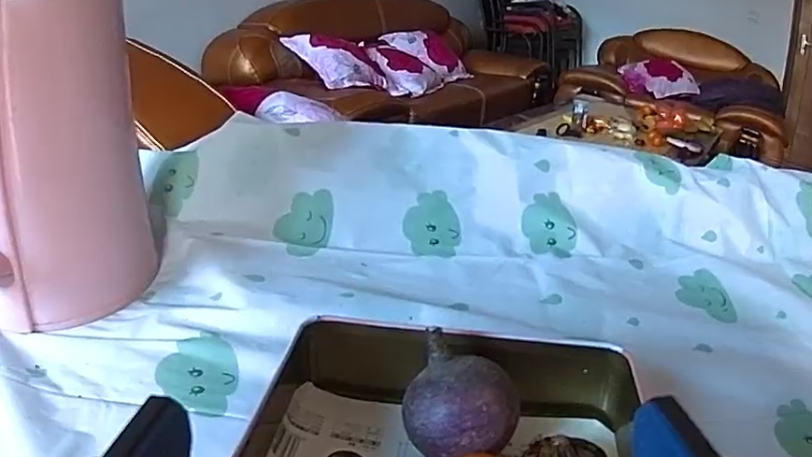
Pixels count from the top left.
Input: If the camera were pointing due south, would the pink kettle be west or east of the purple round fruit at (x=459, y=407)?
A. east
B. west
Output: A
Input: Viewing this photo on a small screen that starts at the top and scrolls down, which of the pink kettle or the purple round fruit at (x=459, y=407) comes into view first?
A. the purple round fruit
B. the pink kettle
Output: B
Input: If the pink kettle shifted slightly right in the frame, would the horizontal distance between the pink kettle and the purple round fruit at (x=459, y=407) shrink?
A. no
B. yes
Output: B
